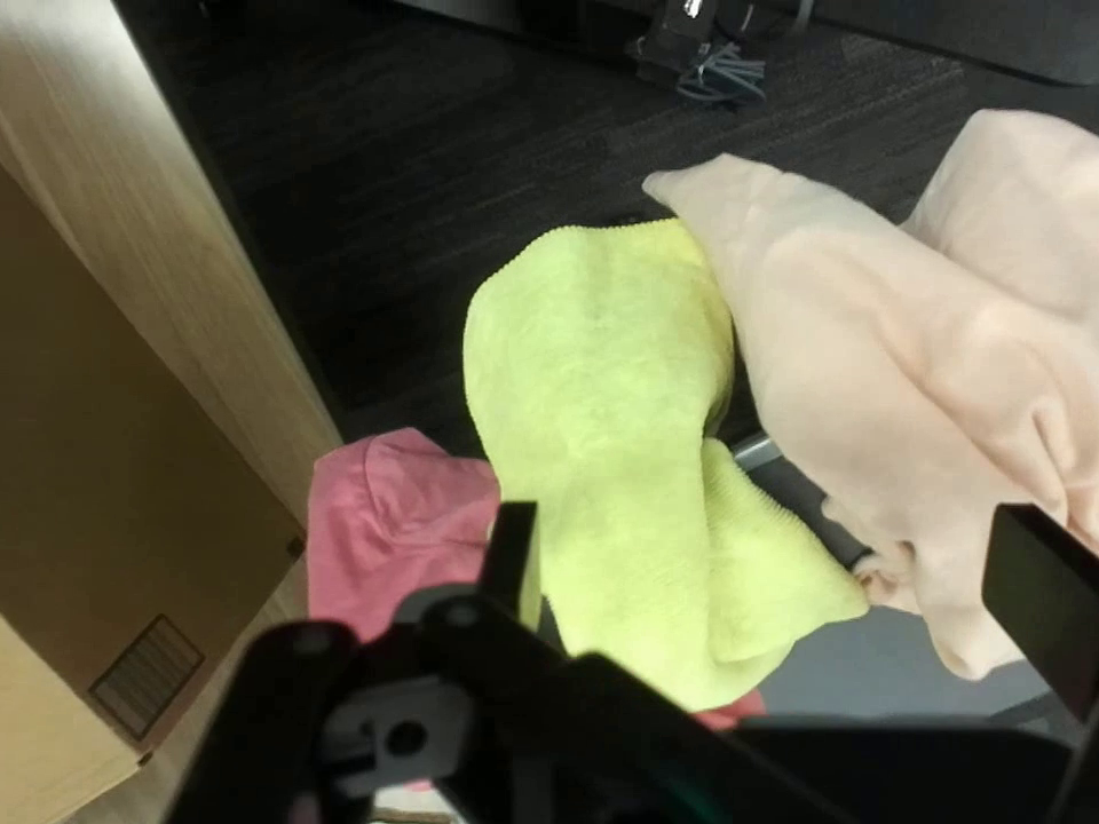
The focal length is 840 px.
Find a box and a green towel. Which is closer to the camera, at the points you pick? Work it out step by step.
Box: at (87, 536), depth ≈ 47.0 cm
Green towel: at (693, 579), depth ≈ 27.5 cm
Depths: 27.5 < 47.0
Closer to the camera: green towel
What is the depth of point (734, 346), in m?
0.33
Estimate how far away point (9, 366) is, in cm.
48.8
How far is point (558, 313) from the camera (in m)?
0.33
